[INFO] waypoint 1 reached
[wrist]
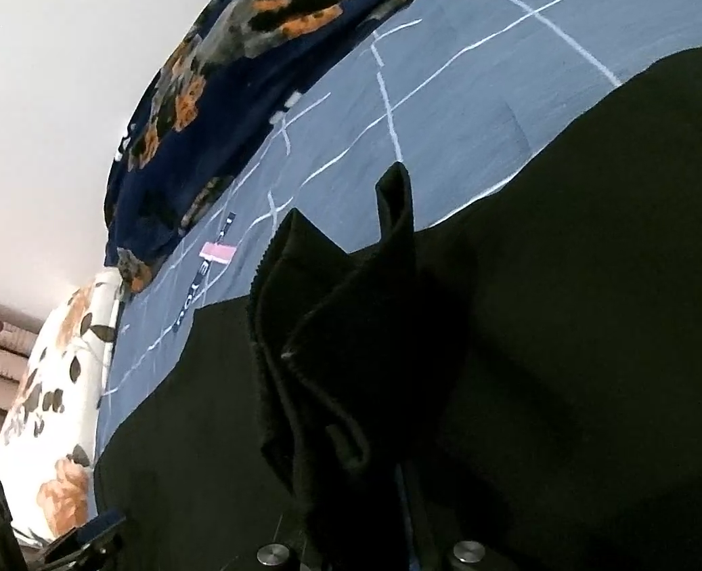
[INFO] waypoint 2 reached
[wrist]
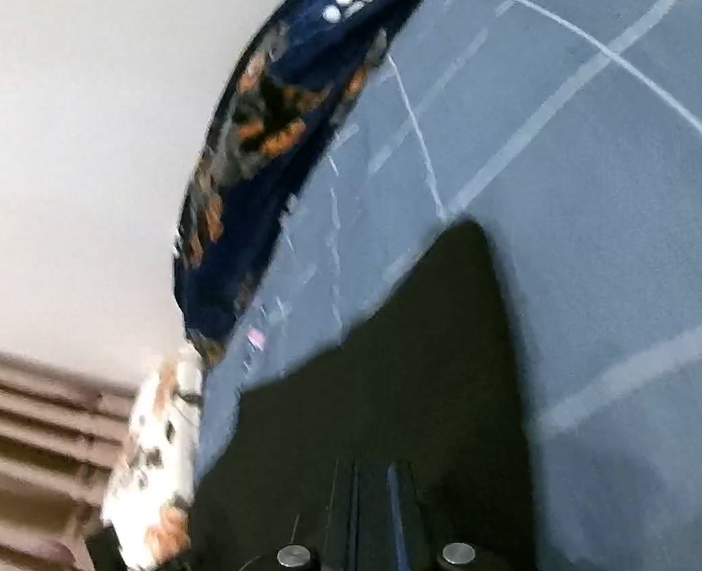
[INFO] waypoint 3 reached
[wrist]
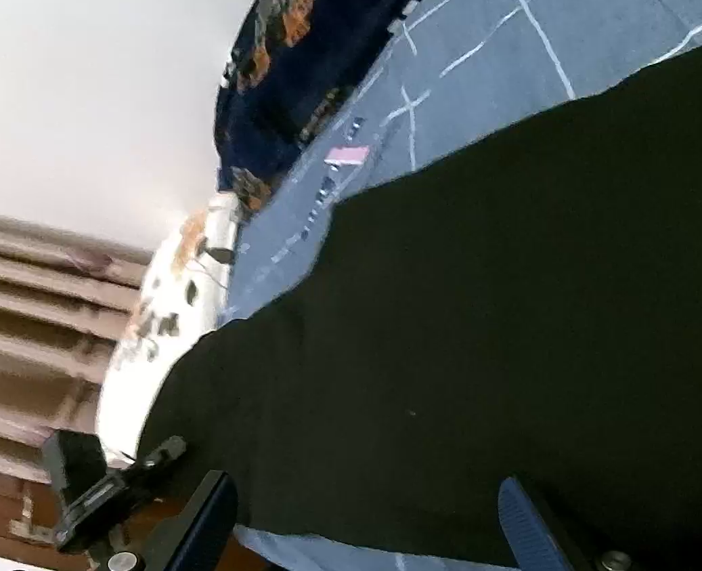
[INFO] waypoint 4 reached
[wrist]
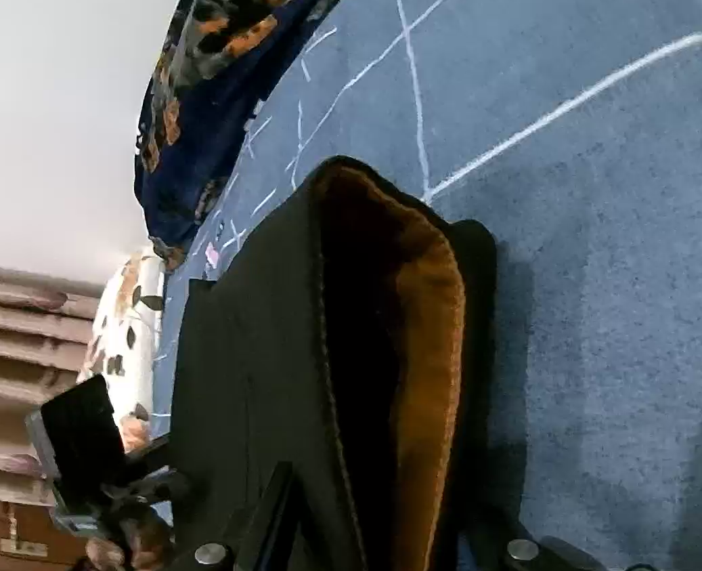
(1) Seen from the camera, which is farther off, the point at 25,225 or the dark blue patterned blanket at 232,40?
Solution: point at 25,225
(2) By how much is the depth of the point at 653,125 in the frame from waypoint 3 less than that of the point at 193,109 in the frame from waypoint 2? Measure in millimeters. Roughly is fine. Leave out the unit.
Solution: 538
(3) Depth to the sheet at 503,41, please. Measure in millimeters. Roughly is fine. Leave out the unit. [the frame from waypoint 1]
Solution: 222
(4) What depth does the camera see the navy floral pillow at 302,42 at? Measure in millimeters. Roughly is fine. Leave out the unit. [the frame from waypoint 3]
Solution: 445
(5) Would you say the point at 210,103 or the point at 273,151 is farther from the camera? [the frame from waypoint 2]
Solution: point at 210,103
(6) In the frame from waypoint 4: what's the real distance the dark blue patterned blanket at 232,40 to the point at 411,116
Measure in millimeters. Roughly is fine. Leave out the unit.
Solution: 321
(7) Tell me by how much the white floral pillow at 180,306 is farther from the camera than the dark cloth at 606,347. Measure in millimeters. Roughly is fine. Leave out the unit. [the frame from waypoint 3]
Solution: 708
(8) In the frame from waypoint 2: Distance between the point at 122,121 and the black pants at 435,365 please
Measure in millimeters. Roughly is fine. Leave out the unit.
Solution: 745
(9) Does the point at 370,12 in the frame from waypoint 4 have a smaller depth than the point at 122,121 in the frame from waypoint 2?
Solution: Yes
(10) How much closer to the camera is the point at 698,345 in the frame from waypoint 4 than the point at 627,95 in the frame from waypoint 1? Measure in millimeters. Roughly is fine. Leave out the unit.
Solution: 62
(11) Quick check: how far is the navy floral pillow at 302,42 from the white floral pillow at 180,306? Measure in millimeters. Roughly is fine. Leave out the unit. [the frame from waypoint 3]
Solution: 584
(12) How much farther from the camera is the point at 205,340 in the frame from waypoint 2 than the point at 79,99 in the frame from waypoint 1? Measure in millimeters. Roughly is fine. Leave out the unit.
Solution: 227
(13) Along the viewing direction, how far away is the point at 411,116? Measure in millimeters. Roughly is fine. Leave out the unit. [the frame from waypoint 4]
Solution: 181
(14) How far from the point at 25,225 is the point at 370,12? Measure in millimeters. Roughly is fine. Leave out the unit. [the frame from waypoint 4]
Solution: 1112
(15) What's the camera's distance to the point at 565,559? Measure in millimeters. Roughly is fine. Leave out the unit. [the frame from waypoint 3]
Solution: 63
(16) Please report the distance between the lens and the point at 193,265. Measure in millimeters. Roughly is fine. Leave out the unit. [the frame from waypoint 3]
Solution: 837
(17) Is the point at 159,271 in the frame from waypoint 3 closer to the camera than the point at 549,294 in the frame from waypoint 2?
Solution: No
